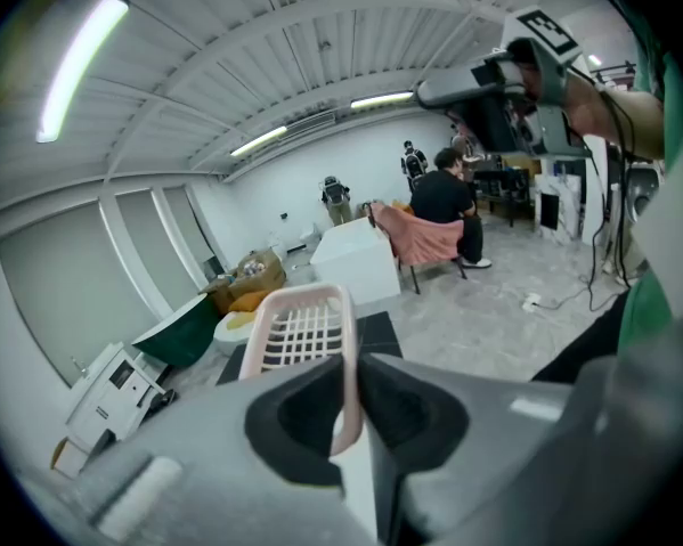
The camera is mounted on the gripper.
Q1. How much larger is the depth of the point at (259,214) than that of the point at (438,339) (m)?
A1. About 3.30 m.

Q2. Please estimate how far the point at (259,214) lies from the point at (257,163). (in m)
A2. Somewhere around 1.35 m.

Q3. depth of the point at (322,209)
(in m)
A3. I'd estimate 4.32 m.

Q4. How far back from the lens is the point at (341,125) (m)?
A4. Approximately 3.23 m.

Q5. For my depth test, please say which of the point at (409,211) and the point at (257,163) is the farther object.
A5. The point at (257,163) is the farther one.

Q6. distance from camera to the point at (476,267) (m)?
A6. It's roughly 1.49 m from the lens.

